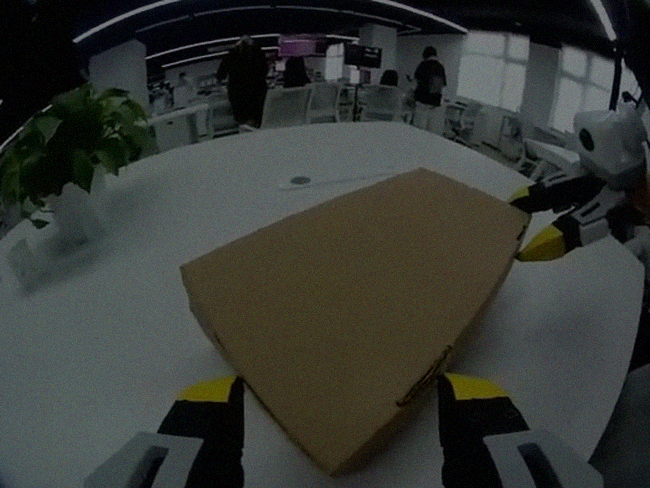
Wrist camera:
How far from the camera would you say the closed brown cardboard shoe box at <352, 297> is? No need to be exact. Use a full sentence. The picture puts the closed brown cardboard shoe box at <352, 297> at a depth of 131 millimetres.
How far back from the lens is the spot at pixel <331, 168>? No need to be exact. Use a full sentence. The spot at pixel <331, 168> appears at a camera distance of 557 millimetres.
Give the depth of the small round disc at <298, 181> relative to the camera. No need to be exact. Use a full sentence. The distance from the camera to the small round disc at <298, 181> is 504 millimetres.
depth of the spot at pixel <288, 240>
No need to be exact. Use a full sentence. The range from the camera to the spot at pixel <288, 240> is 172 millimetres.
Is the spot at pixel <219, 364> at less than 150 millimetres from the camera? no
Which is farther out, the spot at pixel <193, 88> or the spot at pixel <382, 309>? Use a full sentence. Depth comparison of the spot at pixel <193, 88> and the spot at pixel <382, 309>: the farther is the spot at pixel <193, 88>.
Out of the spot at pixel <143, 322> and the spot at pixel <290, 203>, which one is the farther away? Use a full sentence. Given the spot at pixel <143, 322> and the spot at pixel <290, 203>, the farther one from the lens is the spot at pixel <290, 203>.
